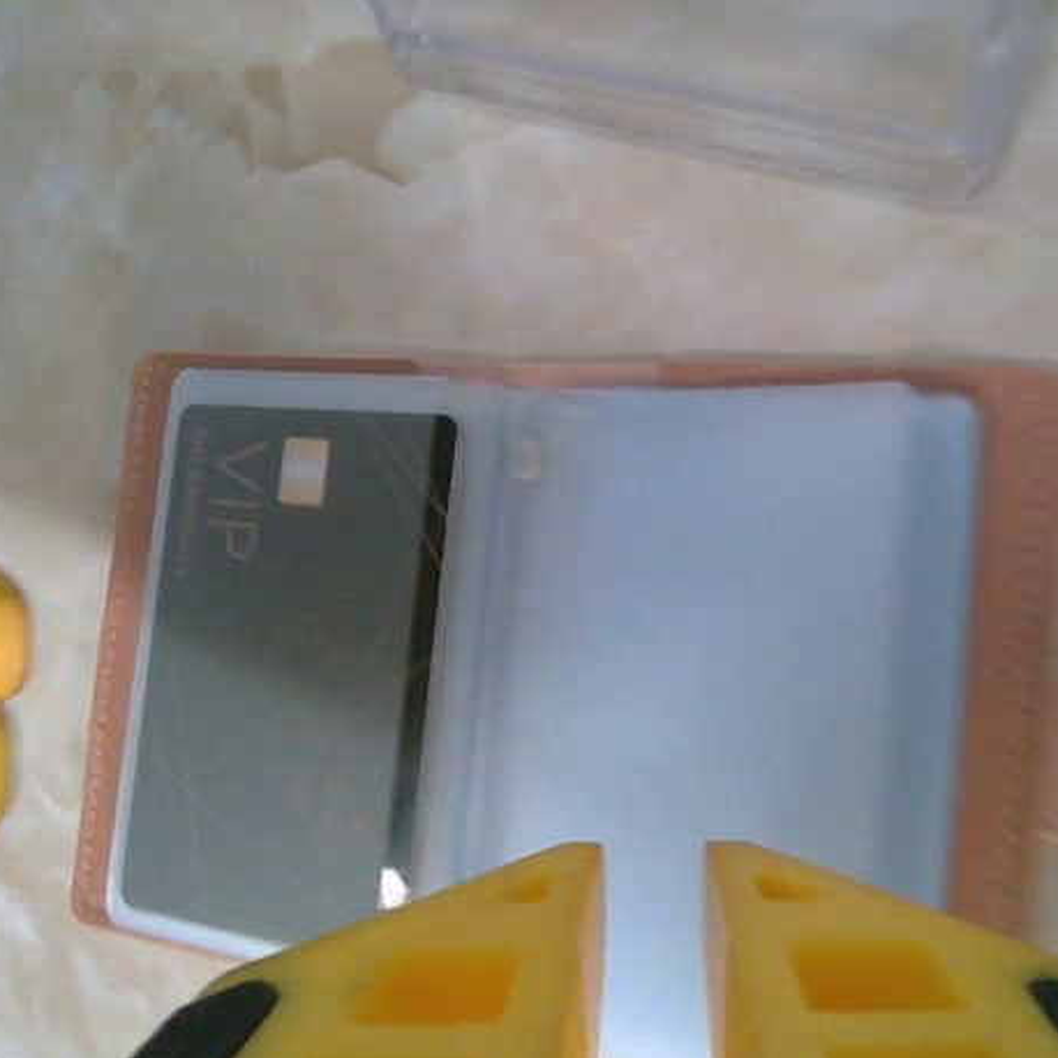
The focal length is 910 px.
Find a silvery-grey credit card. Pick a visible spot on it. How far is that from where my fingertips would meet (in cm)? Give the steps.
Where the fingertips would meet: pixel (657, 886), depth ≈ 9.3 cm
Silvery-grey credit card: pixel (273, 775), depth ≈ 14.8 cm
Forward = object depth - fingertip depth = 14.8 - 9.3 = 5.5 cm
Right of the fingertips ≈ -6.3 cm
Down from the fingertips ≈ 0.3 cm
Distance = √(forward² + right² + down²) = √(5.5² + (-6.3)² + 0.3²) = 8.4 cm
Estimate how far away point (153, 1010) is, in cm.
16.2
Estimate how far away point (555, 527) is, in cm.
14.0
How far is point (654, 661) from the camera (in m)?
0.131
